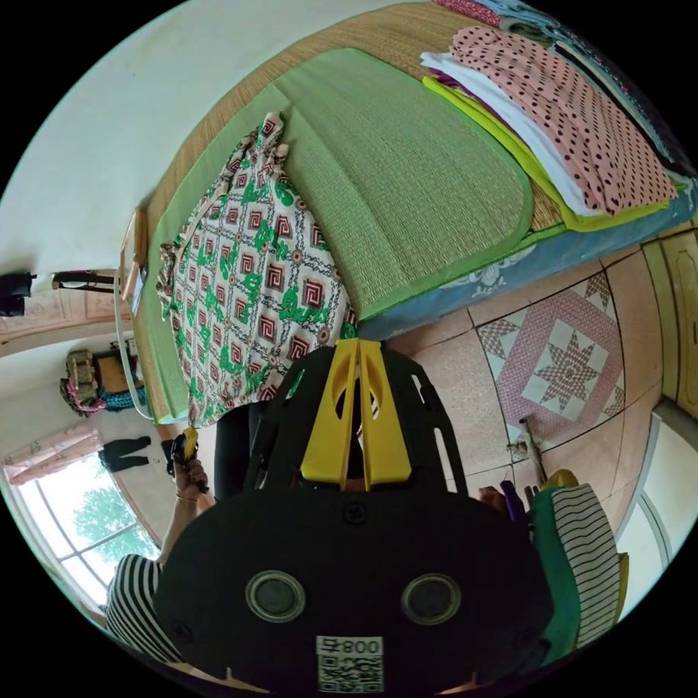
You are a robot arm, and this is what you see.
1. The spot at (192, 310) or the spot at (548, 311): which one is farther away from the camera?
the spot at (548, 311)
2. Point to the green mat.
(414, 166)
